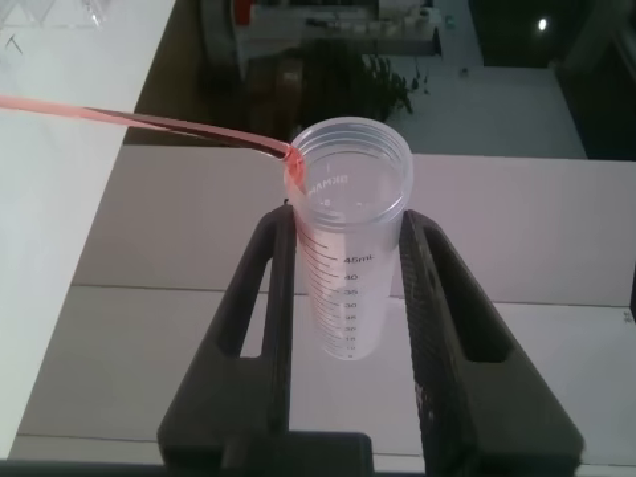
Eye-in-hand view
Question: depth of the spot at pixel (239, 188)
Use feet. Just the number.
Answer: 3.9

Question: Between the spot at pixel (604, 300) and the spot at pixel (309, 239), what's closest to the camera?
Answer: spot at pixel (309, 239)

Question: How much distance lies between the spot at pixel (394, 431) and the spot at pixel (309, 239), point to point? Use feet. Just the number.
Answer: 3.4

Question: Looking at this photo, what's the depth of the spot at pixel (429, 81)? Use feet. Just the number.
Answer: 12.6

